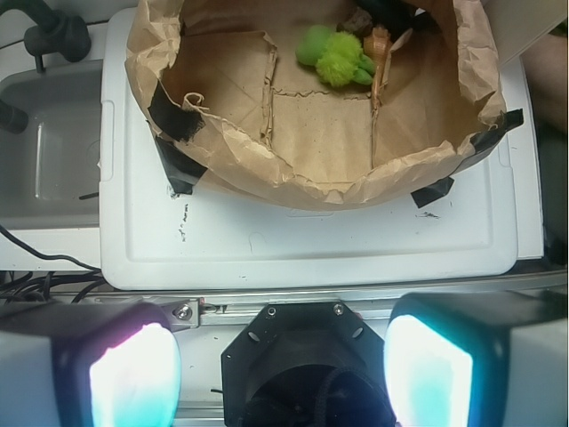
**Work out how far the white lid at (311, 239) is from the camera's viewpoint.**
27.7 cm

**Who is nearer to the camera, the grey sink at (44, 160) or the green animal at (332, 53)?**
the green animal

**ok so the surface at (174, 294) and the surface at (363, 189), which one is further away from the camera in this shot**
the surface at (174, 294)

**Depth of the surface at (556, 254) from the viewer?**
27.0 cm

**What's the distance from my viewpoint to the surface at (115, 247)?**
28.1 cm

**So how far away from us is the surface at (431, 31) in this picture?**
25.5 cm

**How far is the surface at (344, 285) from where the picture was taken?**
27.5 cm

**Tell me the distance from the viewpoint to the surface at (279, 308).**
26.3 cm

